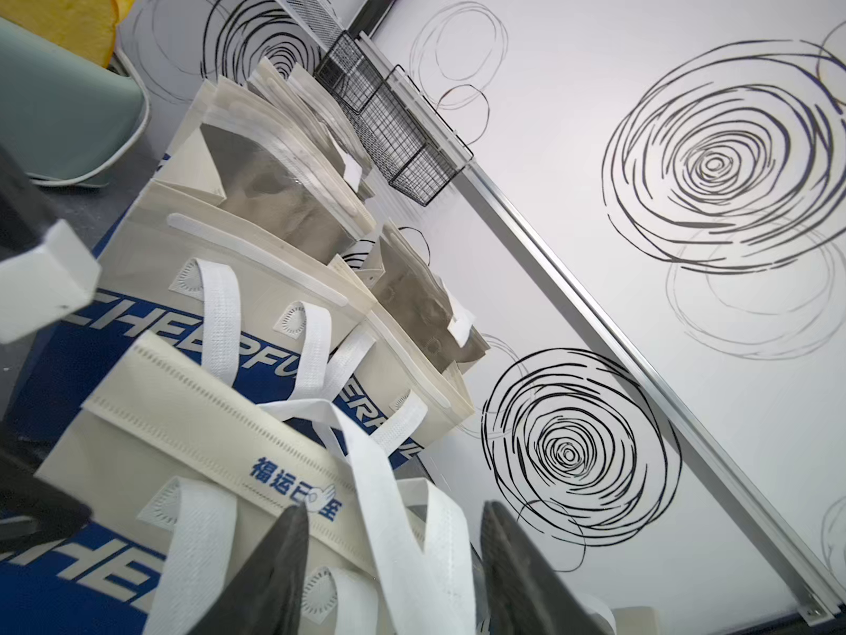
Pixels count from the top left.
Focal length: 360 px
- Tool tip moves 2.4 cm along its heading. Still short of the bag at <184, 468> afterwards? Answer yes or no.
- Yes
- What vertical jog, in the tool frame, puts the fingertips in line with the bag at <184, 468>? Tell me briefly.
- Go 3.9 cm down.
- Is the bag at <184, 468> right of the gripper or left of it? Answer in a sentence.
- In the photo, the bag at <184, 468> is found to the left of the gripper.
